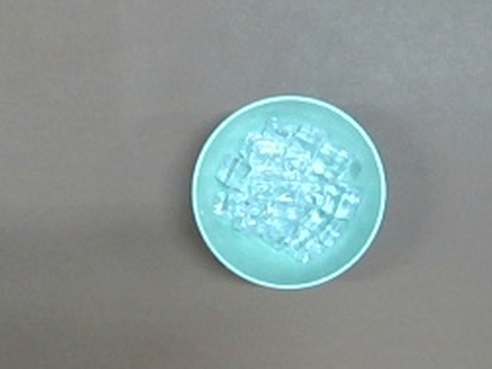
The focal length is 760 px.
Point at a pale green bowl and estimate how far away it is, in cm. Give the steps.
Position in the image: (289, 192)
Opposite edges: (192, 193), (385, 193)
Span in pixels = 385 − 192 = 193 px
Actual span ≈ 13.8 cm
Depth = focal length × actual span ÷ span in pixels = 760 × 13.8 ÷ 193 = 54.3 cm
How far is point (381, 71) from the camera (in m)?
0.57
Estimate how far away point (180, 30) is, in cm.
56.2
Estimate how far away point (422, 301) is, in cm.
59.3
